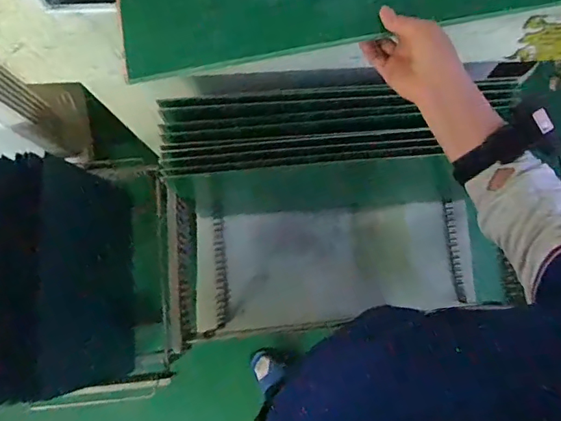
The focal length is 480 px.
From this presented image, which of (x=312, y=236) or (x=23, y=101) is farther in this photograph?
(x=23, y=101)

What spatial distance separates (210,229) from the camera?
1.02 meters

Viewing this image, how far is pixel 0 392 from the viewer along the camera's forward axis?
1088mm

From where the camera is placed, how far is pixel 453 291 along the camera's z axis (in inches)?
38.67

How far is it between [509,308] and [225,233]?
595mm

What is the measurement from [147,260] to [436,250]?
34.08 inches

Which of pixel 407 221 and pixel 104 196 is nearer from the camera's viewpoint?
pixel 407 221

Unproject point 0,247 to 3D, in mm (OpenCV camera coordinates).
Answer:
(-646, 86, 1139)

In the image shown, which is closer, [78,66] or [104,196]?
[78,66]

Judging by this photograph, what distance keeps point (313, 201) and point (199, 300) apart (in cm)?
32.1

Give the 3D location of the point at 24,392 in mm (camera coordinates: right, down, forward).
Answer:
(-573, 408, 1106)

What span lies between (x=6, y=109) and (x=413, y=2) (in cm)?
102.9

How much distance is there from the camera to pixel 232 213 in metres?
1.01

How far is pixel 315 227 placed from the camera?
100.7cm

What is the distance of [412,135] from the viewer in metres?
0.70

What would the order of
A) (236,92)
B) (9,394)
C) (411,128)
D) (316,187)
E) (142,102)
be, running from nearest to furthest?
(411,128), (236,92), (142,102), (316,187), (9,394)

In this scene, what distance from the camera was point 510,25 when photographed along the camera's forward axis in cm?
71.2

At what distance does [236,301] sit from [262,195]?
0.747 ft

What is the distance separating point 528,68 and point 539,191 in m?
0.64

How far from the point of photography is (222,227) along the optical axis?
1.02 meters

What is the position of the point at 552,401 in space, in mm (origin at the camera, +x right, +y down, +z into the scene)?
(346, 242, 584)

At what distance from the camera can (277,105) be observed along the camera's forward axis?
77.0cm

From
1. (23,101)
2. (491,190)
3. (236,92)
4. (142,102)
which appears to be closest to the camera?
(491,190)
